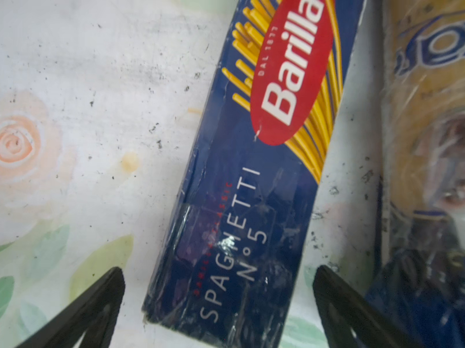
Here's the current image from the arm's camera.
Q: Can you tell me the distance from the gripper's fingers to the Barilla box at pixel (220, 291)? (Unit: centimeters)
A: 0.7 centimeters
